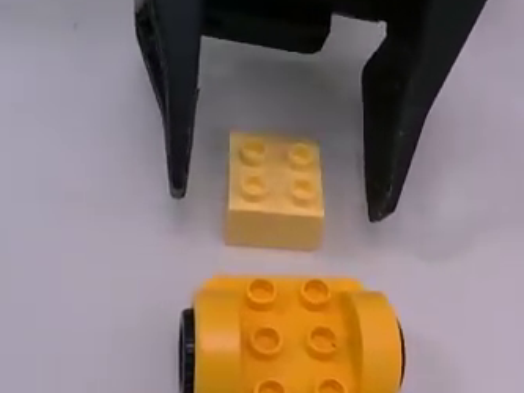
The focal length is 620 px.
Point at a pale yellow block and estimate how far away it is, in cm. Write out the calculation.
Position in the image: (276, 179)
Opposite edges: (273, 248), (279, 136)
Size in the image = √((279 - 273)² + (248 - 136)²) = 112 px
True size ≈ 4.0 cm
Distance from the camera = focal length × true size / size in the image = 620 × 4.0 / 112 = 22.1 cm
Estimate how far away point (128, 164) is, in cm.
23.0
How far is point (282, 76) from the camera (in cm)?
27.3
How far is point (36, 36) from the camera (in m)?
0.261
